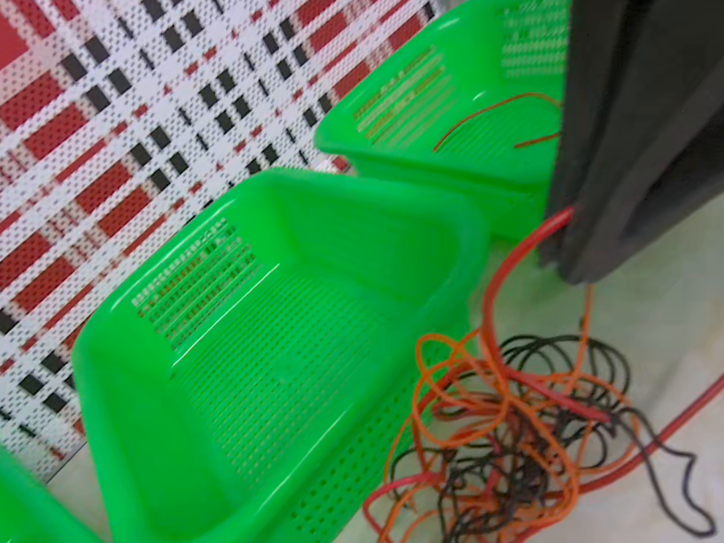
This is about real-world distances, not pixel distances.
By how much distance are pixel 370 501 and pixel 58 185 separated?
465 millimetres

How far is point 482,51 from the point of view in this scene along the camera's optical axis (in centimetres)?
60.2

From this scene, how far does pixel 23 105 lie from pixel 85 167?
7.7cm

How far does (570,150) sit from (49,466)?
0.661 m

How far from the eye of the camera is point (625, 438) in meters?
0.260

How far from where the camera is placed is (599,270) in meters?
0.136

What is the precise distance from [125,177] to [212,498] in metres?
0.390

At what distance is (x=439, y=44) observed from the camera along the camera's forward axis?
600mm

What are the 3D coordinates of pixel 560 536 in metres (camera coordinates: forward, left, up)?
(0.240, -0.098, -0.123)

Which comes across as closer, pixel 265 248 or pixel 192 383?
pixel 192 383

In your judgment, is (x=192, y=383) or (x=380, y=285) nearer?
(x=380, y=285)

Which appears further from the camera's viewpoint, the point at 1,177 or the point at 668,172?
the point at 1,177

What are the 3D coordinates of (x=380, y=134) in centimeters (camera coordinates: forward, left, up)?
(58.4, -2.0, 14.6)

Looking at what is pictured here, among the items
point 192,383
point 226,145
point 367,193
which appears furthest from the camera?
point 226,145

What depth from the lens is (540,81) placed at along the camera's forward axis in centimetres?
56.5

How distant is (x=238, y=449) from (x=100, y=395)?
115 millimetres

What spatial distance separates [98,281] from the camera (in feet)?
1.876

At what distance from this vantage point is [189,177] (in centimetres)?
62.4

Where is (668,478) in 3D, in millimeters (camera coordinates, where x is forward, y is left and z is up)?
(237, -147, -94)

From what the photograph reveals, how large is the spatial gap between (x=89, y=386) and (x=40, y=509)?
0.357 ft

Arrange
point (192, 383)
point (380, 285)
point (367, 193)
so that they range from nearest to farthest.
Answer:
1. point (367, 193)
2. point (380, 285)
3. point (192, 383)

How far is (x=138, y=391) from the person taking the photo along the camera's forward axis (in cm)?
43.8

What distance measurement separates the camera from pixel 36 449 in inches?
21.67
